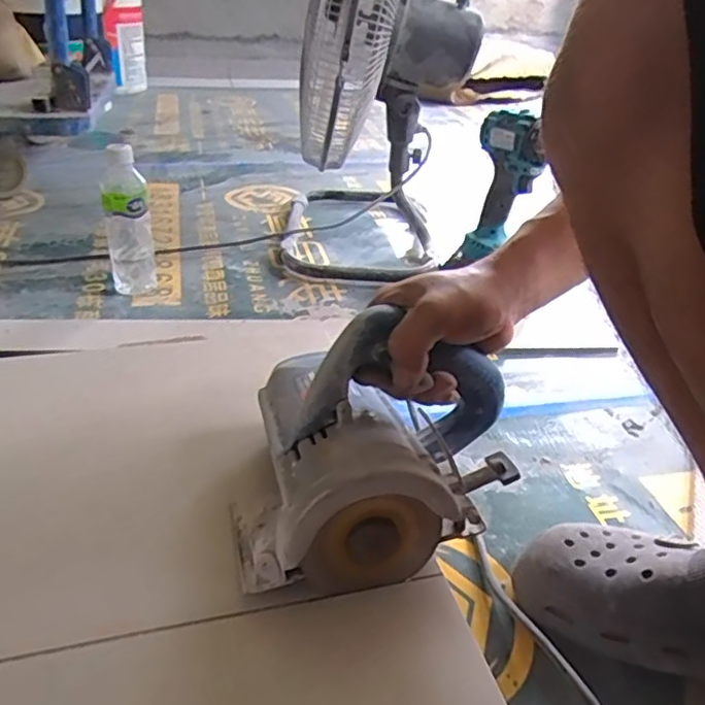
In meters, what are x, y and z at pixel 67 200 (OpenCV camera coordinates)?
(-0.542, -0.289, 1.231)

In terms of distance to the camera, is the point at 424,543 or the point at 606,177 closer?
the point at 606,177

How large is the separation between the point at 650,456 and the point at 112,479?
20.80 inches

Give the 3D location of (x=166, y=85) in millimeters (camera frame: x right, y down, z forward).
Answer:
(-644, -926, 2239)

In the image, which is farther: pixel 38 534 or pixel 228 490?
pixel 228 490

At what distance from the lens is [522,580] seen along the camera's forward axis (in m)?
0.497

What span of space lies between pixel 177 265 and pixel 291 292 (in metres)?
0.196

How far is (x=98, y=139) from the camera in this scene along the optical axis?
1525mm

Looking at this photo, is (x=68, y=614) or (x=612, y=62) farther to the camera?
(x=68, y=614)

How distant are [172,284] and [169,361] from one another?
308mm

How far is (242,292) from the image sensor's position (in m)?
0.933

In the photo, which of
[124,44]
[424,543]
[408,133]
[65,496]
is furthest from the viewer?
[124,44]

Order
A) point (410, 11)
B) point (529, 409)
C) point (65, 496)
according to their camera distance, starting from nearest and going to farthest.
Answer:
1. point (65, 496)
2. point (529, 409)
3. point (410, 11)

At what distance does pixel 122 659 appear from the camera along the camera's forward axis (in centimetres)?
39.4

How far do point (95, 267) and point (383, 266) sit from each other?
44.1 cm

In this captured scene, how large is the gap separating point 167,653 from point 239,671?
47mm

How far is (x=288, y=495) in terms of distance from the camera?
41.5cm

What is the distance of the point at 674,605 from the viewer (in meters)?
0.434

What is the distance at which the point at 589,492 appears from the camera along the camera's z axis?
622 millimetres

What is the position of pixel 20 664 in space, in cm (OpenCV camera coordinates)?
(-19.8, 18.6, 38.6)

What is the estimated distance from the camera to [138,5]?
2.067m

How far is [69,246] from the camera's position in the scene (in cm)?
103.0

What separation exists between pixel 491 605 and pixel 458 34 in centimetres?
80.0
